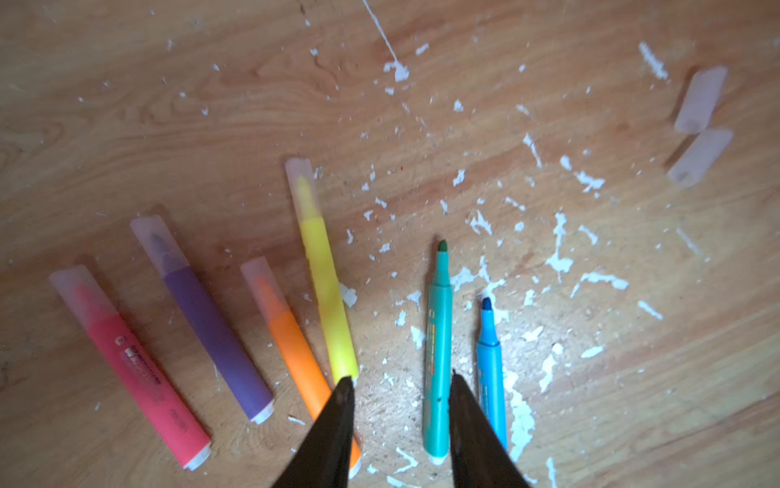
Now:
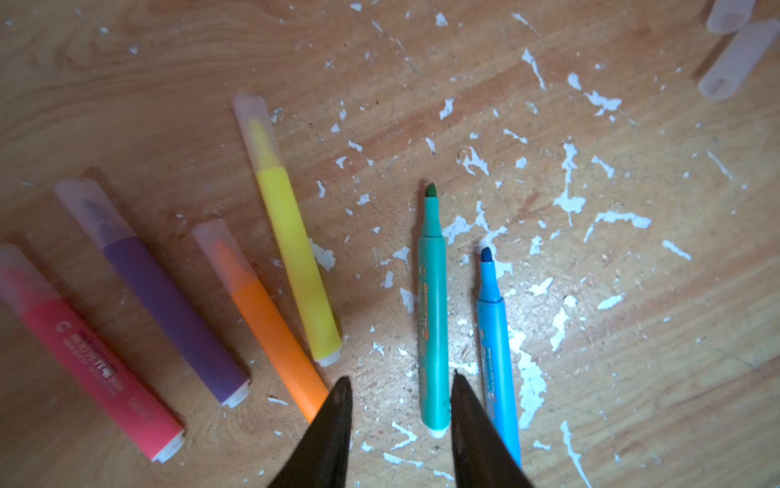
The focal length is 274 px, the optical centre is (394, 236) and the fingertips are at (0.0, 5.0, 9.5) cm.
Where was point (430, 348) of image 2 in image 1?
[434, 382]
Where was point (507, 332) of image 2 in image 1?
[502, 372]
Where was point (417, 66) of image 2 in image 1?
[436, 142]
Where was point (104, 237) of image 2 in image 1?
[166, 267]
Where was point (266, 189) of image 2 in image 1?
[306, 236]
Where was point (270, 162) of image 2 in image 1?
[311, 213]
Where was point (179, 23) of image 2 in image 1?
[245, 93]
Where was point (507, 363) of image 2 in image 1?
[501, 401]
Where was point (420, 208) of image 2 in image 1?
[432, 259]
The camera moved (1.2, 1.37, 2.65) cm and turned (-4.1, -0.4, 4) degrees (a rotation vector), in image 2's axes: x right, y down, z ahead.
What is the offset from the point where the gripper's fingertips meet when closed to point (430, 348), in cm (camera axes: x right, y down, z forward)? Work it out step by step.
In image 1: (434, 382)
Lens distortion: small, but non-square pixels can throw off triangulation
Depth by eye: about 14.1 cm
Right of the camera: about 1.9 cm
Down from the camera: about 5.4 cm
From the fingertips = (right, down, depth) - fingertips = (1.9, 5.4, 14.1) - (0.0, 5.0, 9.5) = (1.9, 0.4, 4.6) cm
Would closing now pinch that exact spot? no
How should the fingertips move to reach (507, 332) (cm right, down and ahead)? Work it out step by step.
In image 1: (502, 372)
Lens distortion: small, but non-square pixels can throw off triangulation
Depth by eye: about 14.4 cm
Right of the camera: about 5.9 cm
Down from the camera: about 4.8 cm
From the fingertips = (right, down, depth) - fingertips = (5.9, 4.8, 14.4) - (0.0, 5.0, 9.5) = (5.9, -0.2, 4.9) cm
Would closing now pinch that exact spot? no
